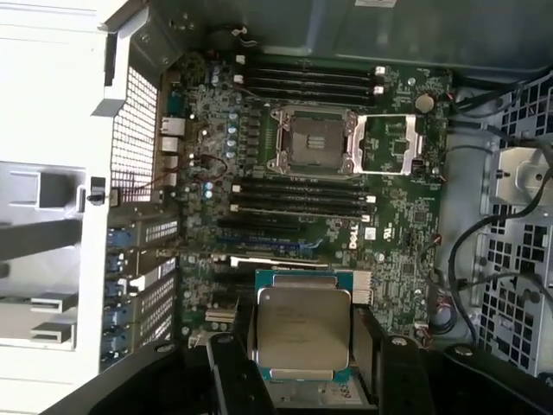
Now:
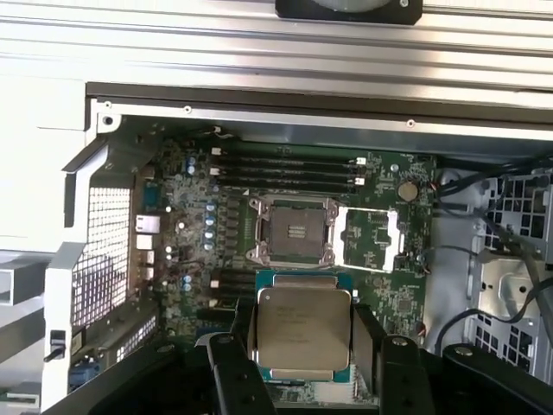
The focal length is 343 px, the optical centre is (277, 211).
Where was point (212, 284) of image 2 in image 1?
[234, 188]
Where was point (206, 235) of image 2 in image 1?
[228, 143]
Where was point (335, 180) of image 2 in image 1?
[354, 92]
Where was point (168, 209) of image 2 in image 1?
[191, 117]
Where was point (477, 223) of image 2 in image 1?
[491, 140]
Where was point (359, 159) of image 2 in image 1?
[378, 68]
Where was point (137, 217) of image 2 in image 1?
[163, 119]
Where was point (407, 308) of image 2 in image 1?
[422, 220]
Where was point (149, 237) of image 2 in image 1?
[175, 139]
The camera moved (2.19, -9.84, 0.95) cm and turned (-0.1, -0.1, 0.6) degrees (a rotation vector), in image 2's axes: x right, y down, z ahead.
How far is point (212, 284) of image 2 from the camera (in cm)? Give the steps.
Same point in image 1: (234, 188)
Lens distortion: small
With the camera's turn undone = (234, 188) rotated by (0.1, 0.1, -0.6) degrees = (234, 188)
Disparity in y = 188 − 284 = -96 px
Pixels from centre = 188 − 211 = -23 px
Depth = (focal length × move down − pixels from centre × move ahead) / disparity = (343 × (-9.84) − (-23) × 0.95) / (-96) = (-3375.12 − (-21.85)) / (-96) = -3353.27 / (-96) = 34.9 cm
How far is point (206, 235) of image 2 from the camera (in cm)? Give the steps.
Same point in image 1: (228, 143)
Lens distortion: small
With the camera's turn undone = (228, 143) rotated by (0.1, 0.1, -0.6) degrees = (228, 143)
Disparity in y = 143 − 235 = -92 px
Pixels from centre = 143 − 211 = -68 px
Depth = (focal length × move down − pixels from centre × move ahead) / disparity = (343 × (-9.84) − (-68) × 0.95) / (-92) = (-3375.12 − (-64.6)) / (-92) = -3310.52 / (-92) = 36.0 cm
